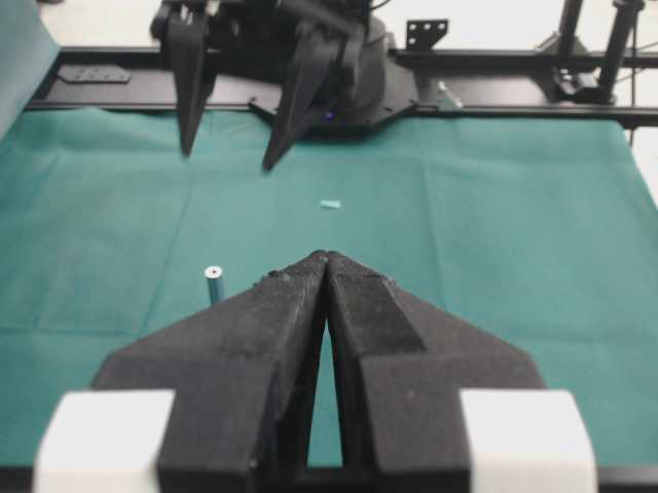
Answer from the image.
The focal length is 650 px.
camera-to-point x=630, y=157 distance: 0.69 meters
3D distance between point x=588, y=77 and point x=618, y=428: 0.55 meters
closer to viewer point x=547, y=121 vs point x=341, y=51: point x=341, y=51
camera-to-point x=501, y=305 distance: 0.51 meters
